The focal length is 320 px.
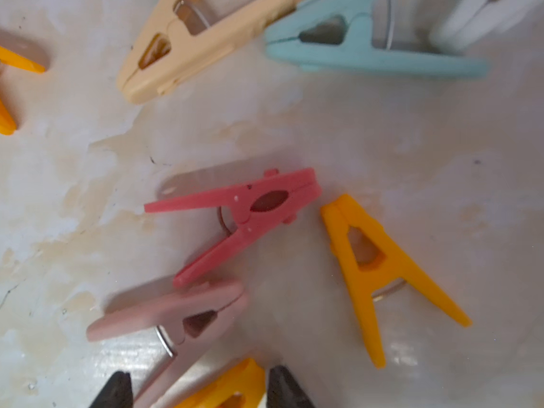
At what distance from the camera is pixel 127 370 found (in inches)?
4.69

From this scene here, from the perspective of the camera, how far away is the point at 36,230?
11.5 cm

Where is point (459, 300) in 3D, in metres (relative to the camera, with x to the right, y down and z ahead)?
(0.058, 0.029, 0.118)

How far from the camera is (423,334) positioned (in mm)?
119

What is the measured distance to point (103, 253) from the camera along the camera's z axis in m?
0.116

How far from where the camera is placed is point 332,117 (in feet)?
0.375

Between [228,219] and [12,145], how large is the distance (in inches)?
3.70

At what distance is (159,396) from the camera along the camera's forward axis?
0.113 meters

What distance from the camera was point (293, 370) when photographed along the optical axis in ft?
0.393

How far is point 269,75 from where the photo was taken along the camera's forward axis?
11.3 cm

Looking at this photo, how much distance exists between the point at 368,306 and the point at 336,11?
82mm

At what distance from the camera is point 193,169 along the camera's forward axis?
0.376 feet

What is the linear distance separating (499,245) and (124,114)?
0.132 meters

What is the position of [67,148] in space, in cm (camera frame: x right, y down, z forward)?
(-8.1, -2.1, 11.4)

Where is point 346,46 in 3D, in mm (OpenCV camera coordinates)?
(20, -42, 101)

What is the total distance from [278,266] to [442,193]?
5.6 cm

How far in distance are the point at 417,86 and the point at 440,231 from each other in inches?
1.72

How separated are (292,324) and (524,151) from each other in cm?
8.7
